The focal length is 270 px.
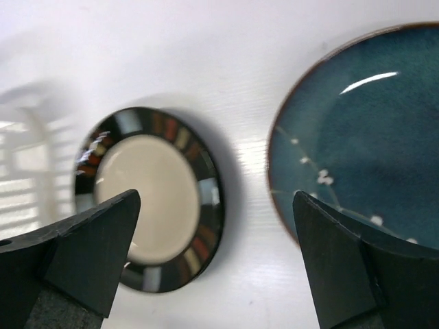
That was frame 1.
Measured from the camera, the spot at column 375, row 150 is 9.4 in away.
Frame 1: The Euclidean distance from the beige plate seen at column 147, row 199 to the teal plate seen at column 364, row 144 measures 9.9 in.
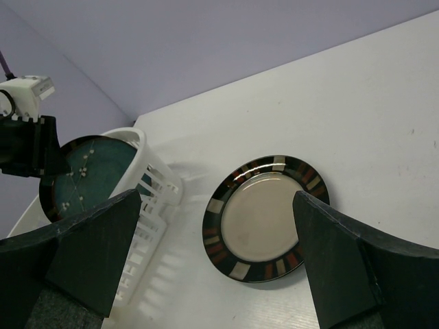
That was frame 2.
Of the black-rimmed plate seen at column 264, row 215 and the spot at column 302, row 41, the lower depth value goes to the black-rimmed plate seen at column 264, row 215.
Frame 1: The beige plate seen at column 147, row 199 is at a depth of 13.3 in.
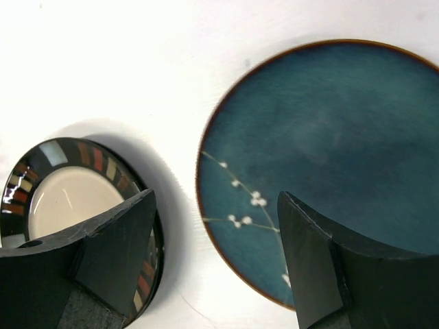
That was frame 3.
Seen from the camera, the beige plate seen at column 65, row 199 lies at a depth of 12.3 in.
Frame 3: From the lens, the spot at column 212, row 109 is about 10.6 in away.
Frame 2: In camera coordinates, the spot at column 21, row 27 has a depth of 29.9 in.
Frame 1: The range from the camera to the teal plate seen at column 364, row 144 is 9.5 in.
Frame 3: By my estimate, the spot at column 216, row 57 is 10.4 in from the camera.
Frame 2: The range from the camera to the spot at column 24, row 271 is 2.6 in.
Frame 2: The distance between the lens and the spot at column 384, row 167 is 15.7 in.
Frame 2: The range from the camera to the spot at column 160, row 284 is 19.2 in.
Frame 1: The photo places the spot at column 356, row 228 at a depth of 3.6 in.
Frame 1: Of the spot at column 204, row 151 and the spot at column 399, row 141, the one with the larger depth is the spot at column 204, row 151.
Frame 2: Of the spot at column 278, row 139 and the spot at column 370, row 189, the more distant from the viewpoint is the spot at column 278, row 139.
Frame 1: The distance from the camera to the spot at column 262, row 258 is 11.7 in.
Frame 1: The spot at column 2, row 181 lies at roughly 14.5 in from the camera.
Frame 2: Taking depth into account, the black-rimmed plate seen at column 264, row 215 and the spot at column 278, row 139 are 6.9 in apart.
